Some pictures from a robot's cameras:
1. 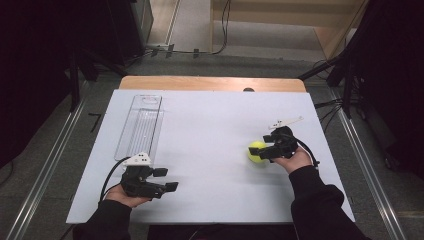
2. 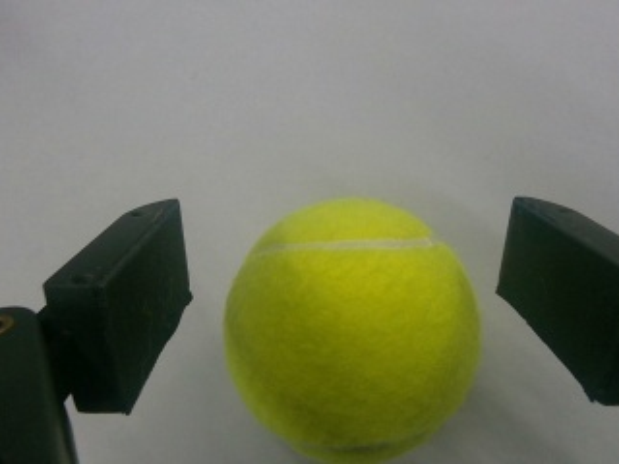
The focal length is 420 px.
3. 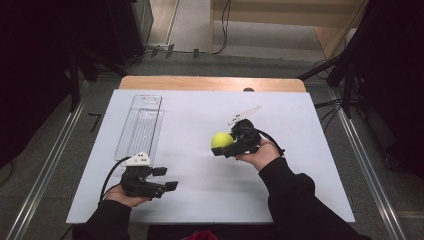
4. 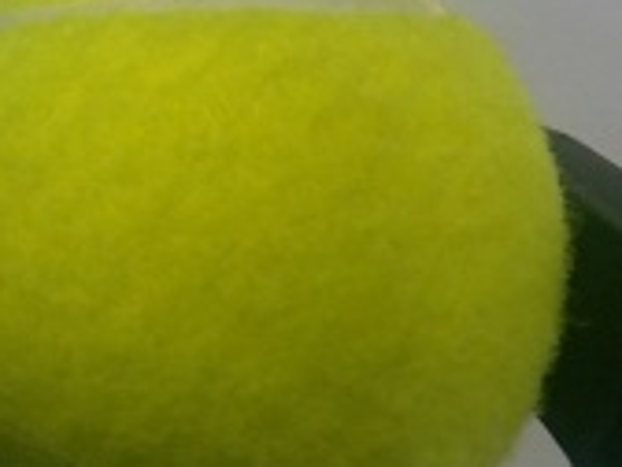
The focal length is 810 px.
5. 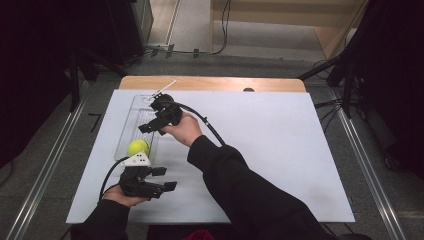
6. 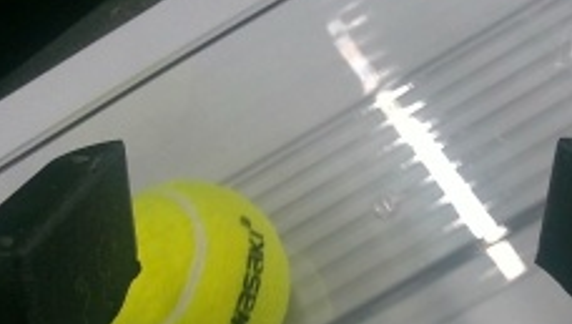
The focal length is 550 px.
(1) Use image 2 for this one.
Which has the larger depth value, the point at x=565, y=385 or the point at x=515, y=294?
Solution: the point at x=565, y=385
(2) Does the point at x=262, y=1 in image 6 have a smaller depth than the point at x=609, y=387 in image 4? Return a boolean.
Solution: false
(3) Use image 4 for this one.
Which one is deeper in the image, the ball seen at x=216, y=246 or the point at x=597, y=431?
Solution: the point at x=597, y=431
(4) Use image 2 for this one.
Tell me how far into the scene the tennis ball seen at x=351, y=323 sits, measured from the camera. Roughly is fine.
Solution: 86 millimeters
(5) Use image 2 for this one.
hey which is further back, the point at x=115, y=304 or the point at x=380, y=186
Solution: the point at x=380, y=186
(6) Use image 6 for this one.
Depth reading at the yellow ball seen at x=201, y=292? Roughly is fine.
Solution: 148 millimeters
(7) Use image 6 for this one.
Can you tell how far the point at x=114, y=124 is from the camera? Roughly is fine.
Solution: 268 millimeters
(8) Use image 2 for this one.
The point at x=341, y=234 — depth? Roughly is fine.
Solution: 95 millimeters
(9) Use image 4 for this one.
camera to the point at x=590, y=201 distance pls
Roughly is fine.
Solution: 91 millimeters
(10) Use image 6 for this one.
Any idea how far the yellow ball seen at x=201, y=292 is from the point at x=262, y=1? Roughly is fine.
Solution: 172 millimeters
